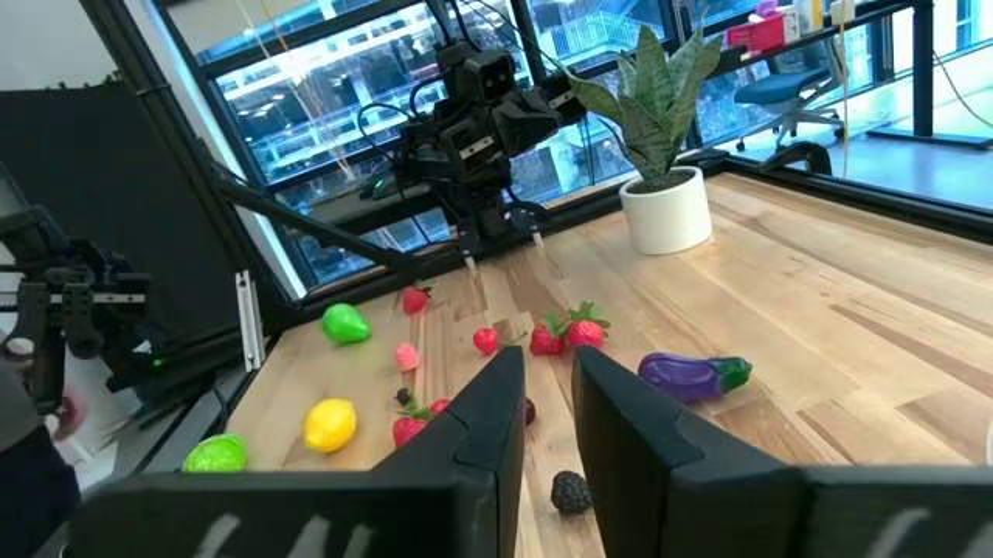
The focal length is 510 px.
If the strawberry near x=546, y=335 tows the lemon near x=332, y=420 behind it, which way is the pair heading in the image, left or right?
Right.
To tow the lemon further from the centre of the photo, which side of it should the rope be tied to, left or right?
Left.
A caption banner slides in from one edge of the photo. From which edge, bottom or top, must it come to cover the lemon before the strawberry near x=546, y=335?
Bottom.
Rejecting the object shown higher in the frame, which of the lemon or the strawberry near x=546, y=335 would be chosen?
The lemon.
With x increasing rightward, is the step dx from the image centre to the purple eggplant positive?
Yes.
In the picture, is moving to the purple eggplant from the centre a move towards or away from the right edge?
Towards.
